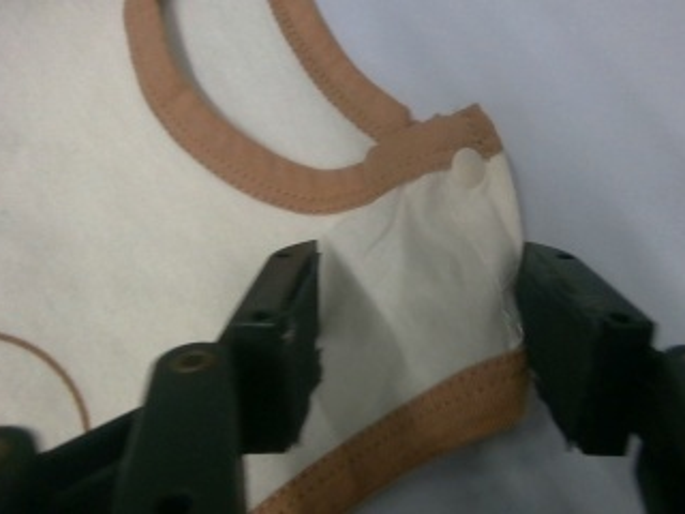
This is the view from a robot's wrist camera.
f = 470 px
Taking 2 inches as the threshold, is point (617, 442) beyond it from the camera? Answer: Yes.
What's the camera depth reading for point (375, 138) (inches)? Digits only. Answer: 4.6
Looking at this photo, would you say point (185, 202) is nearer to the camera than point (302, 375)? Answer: No.
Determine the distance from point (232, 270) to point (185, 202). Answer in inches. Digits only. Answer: 0.9
